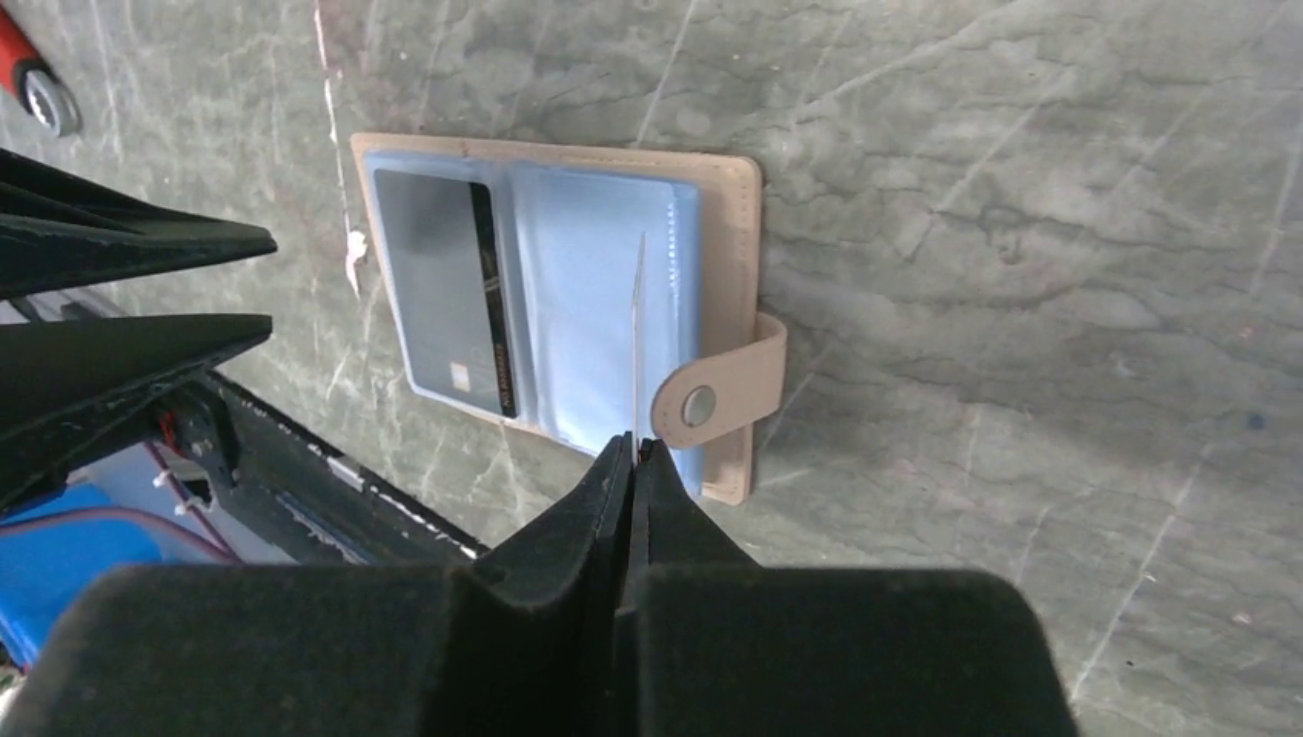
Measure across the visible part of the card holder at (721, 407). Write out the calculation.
Physical size ~ 9.9 cm
Edges: (555, 440), (575, 147)
Apparent size = sqrt((575 - 555)**2 + (440 - 147)**2) = 294 px
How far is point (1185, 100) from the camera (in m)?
0.12
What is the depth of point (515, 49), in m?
0.19
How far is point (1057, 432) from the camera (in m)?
0.15
